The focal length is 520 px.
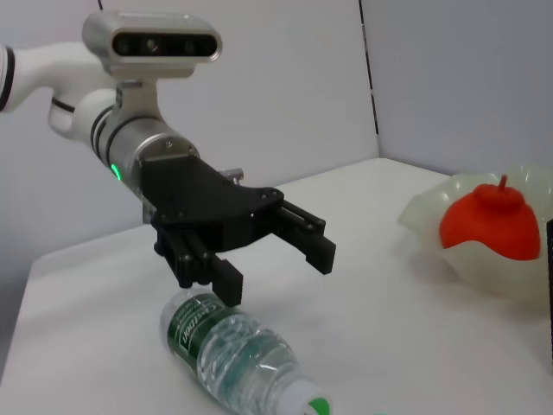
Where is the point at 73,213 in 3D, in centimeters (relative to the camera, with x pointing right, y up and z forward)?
(-32.3, -0.8, 81.6)

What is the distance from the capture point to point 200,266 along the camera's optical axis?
300mm

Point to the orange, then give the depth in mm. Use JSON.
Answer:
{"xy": [489, 225], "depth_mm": 473}

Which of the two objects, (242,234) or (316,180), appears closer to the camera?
(242,234)

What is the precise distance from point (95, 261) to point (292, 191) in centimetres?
32.3

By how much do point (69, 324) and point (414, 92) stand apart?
58.5 cm

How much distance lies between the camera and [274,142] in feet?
2.94

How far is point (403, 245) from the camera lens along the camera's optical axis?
0.58m

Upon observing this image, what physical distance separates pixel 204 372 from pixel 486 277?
0.798ft

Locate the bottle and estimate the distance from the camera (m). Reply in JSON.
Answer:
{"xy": [233, 354], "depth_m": 0.354}

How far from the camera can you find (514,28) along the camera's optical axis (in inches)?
23.65

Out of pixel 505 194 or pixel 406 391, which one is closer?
pixel 406 391

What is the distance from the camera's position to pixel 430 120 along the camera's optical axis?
2.610ft

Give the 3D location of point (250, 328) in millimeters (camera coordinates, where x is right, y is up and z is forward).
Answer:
(-23, -84, 369)

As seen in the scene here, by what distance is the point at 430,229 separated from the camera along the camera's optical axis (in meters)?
0.53

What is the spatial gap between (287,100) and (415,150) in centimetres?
22.8

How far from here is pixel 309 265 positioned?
1.902ft

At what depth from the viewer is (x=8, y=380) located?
1.566ft

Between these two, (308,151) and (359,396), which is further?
(308,151)
